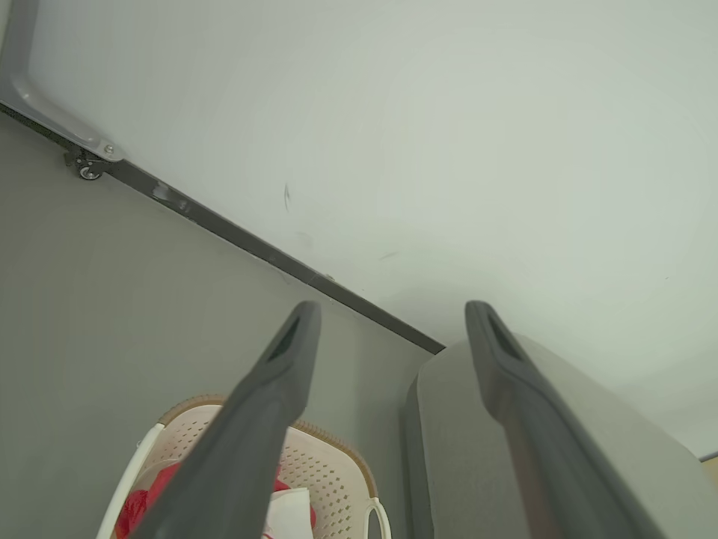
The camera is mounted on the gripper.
The camera is separated from the spot at pixel (x=305, y=63) by 0.641 meters.
The spot at pixel (x=33, y=512) appears at a camera distance of 0.424 meters.
Of the two, the spot at pixel (x=119, y=340) and the spot at pixel (x=682, y=288), the one nearest the camera is the spot at pixel (x=119, y=340).
As the crow flies, the spot at pixel (x=305, y=63) to the spot at pixel (x=60, y=215) is 0.496 meters.
Along the camera's viewing axis, the spot at pixel (x=60, y=215) is 0.663 meters out.
The spot at pixel (x=601, y=129) appears at a camera distance of 0.666 meters.
The spot at pixel (x=601, y=129) lies at a distance from the spot at pixel (x=455, y=439) of about 0.655 meters.
